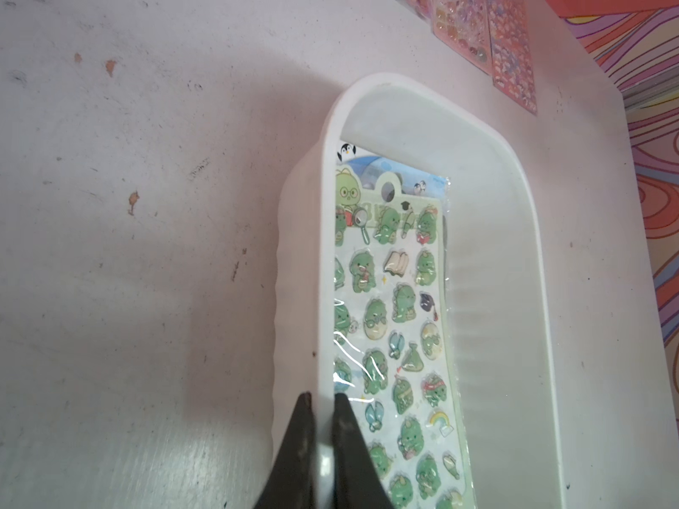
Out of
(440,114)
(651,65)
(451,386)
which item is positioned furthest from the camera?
(651,65)

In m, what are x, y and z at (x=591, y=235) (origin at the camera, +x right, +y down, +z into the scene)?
(0.350, -0.026, 0.425)

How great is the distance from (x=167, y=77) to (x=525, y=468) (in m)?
0.293

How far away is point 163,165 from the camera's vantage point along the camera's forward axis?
135 millimetres

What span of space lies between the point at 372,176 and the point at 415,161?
0.124ft

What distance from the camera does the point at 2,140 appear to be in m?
0.104

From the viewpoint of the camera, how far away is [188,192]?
0.140m

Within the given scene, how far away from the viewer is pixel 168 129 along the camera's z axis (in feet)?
0.455

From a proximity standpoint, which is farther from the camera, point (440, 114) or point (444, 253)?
point (444, 253)

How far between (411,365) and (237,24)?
0.224m

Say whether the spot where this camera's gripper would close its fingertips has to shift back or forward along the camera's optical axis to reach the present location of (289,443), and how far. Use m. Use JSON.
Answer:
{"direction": "back", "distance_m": 0.025}

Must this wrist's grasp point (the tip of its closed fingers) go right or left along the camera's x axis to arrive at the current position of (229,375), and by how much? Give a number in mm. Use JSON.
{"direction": "left", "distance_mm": 49}

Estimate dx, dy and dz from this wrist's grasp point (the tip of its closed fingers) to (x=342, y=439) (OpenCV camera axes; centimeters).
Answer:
(0.8, -0.5, -2.2)

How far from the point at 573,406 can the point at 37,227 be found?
18.15 inches

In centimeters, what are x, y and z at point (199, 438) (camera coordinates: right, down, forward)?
(-6.6, 8.0, 13.0)

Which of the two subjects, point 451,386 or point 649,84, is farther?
point 649,84

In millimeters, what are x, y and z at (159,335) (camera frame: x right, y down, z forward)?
(-83, 35, 126)

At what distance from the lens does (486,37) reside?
0.342 metres

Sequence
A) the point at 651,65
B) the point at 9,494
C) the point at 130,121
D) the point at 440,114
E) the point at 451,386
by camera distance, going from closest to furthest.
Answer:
1. the point at 9,494
2. the point at 130,121
3. the point at 440,114
4. the point at 451,386
5. the point at 651,65

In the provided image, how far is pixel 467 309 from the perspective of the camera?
0.214m

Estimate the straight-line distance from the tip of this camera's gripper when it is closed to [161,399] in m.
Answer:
0.079

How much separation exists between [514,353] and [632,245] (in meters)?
0.498

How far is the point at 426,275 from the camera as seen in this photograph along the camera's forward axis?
0.196m

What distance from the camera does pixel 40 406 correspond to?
10.2cm

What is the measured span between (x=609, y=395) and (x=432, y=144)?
0.408 m

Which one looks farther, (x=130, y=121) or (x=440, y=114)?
(x=440, y=114)

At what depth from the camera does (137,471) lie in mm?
115
